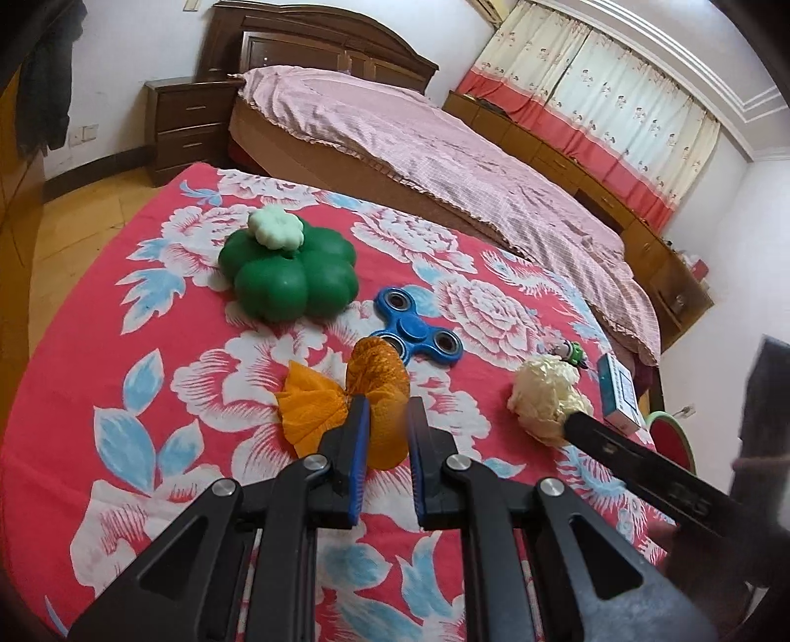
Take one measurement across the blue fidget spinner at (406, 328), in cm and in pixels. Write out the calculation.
Actual span: about 6.7 cm
Edges: (374, 301), (448, 364)
Span in the image = sqrt((448 - 374)^2 + (364 - 301)^2) = 97 px
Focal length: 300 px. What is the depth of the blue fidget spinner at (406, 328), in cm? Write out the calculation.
Depth = focal length * actual span / span in the image = 300 * 6.7 / 97 = 20.7 cm
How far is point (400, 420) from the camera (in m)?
0.113
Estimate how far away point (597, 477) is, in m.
0.183
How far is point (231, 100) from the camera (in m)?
0.964
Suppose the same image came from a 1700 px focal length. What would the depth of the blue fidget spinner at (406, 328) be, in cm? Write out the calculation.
Depth = focal length * actual span / span in the image = 1700 * 6.7 / 97 = 117.4 cm
